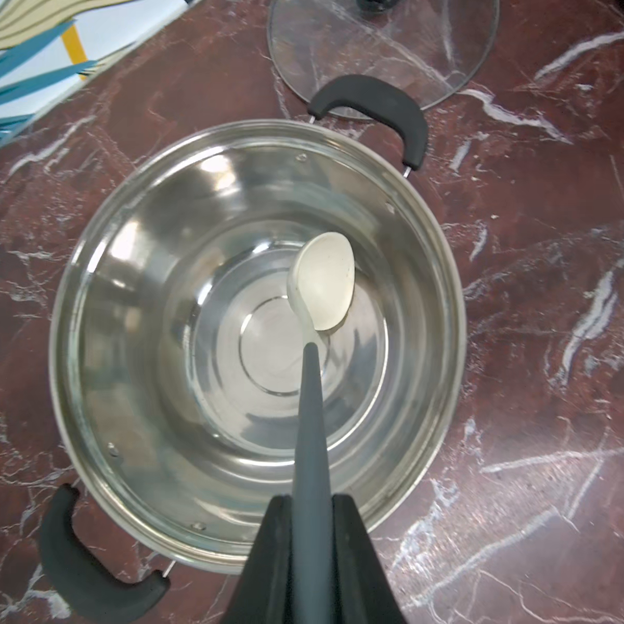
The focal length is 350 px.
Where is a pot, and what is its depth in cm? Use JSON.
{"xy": [177, 343], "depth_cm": 30.7}
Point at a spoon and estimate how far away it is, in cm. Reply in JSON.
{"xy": [322, 271], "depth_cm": 29.5}
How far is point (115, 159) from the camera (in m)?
0.395
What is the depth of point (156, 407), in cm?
27.5
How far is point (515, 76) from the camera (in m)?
0.352
